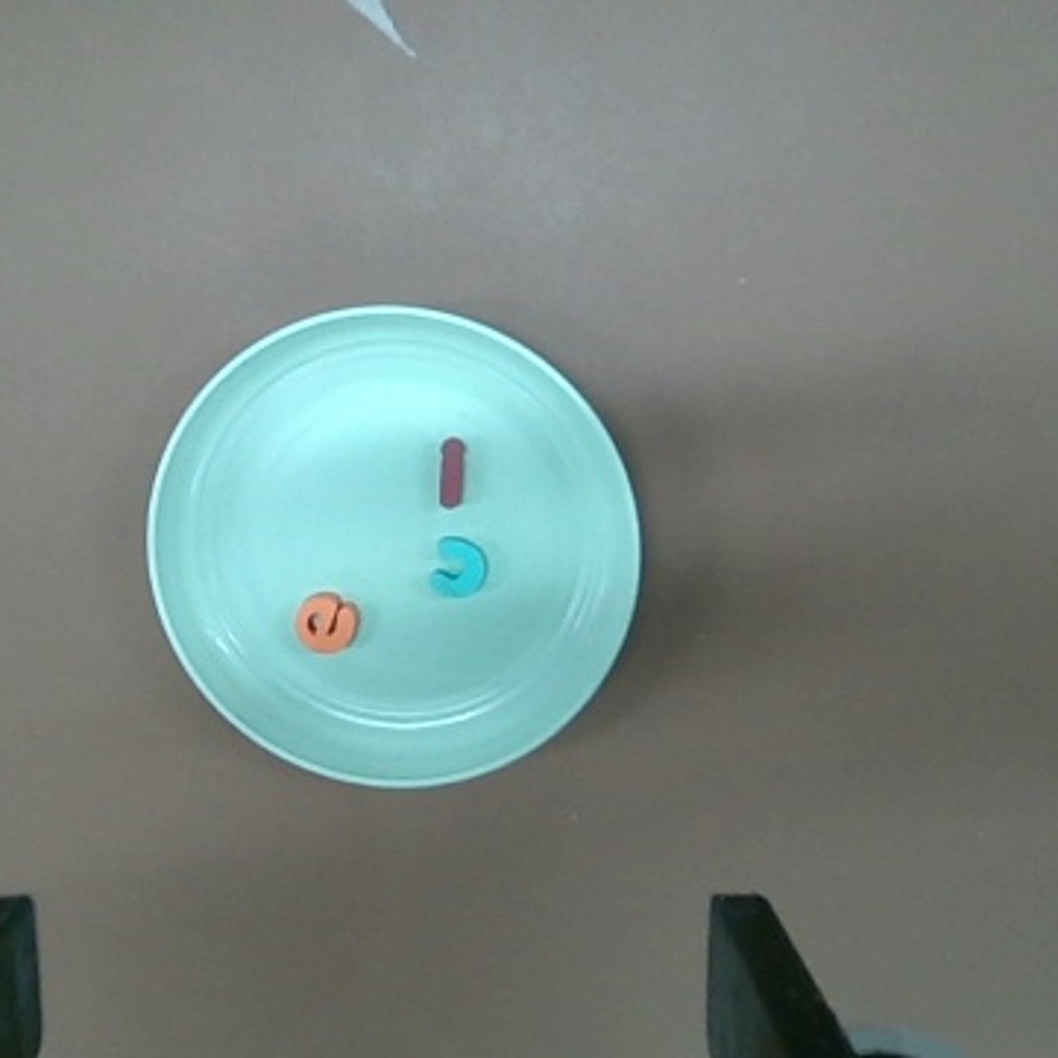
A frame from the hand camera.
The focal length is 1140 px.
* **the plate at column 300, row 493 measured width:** 7.7 inches
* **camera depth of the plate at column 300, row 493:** 18.5 inches
